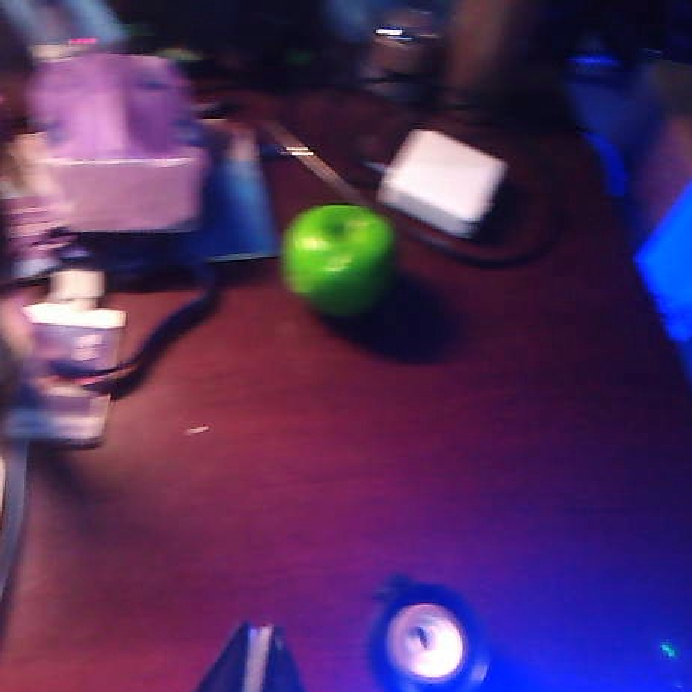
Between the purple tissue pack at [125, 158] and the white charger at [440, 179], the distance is 25.7 cm.
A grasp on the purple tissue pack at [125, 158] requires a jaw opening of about 11.6 cm.
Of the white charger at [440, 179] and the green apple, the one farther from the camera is the white charger.
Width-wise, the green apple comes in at 7.9 cm.
